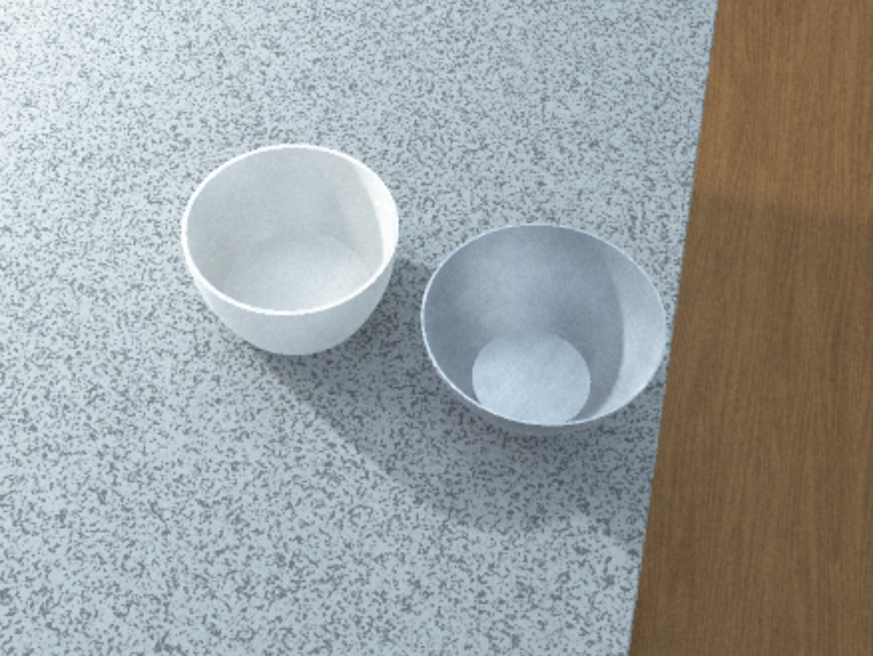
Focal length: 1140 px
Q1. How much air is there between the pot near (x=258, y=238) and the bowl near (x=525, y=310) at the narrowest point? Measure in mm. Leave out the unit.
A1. 36

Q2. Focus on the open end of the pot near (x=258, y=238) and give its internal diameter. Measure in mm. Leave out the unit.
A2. 164

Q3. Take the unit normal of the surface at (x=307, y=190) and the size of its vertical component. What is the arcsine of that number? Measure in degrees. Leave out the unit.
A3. 14

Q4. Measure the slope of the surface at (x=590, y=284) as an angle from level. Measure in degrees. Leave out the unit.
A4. 63

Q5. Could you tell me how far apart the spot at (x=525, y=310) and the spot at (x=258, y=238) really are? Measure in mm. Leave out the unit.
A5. 242

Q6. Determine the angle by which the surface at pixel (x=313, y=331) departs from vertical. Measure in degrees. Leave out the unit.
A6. 10

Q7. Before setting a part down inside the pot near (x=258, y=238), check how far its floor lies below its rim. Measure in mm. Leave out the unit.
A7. 84

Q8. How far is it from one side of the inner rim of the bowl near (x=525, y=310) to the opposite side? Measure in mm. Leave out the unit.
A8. 180

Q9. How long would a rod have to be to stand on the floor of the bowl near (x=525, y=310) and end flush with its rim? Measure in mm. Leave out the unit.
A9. 84

